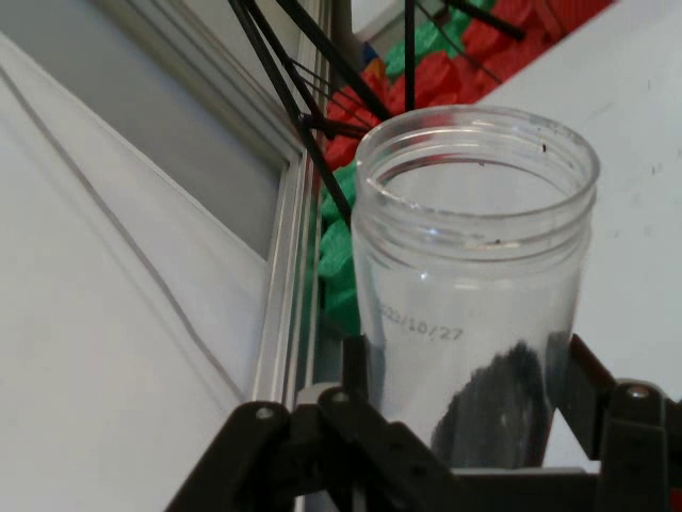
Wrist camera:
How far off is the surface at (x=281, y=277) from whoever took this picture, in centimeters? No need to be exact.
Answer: 89 cm
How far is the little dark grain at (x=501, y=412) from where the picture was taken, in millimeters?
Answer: 159 mm
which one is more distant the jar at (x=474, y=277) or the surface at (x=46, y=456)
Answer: the surface at (x=46, y=456)
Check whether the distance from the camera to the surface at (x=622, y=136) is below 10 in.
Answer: no
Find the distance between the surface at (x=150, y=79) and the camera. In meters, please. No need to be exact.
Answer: 0.99 m
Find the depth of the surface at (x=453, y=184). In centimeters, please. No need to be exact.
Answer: 17 cm
